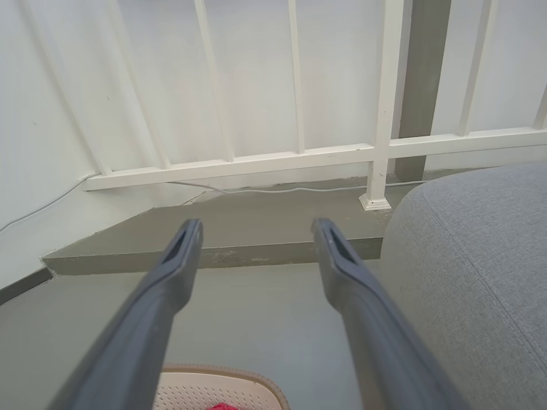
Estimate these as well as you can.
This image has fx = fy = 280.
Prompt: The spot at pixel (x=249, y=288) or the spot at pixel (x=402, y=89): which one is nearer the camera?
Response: Pretty sure it's the spot at pixel (x=249, y=288).

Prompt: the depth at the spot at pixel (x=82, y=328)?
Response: Close to 635 millimetres.

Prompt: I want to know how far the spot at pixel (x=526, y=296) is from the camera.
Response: I'd estimate 245 millimetres.

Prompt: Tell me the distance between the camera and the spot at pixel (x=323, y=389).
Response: The spot at pixel (x=323, y=389) sits about 487 millimetres away.

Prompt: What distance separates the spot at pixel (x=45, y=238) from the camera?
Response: Close to 754 millimetres.

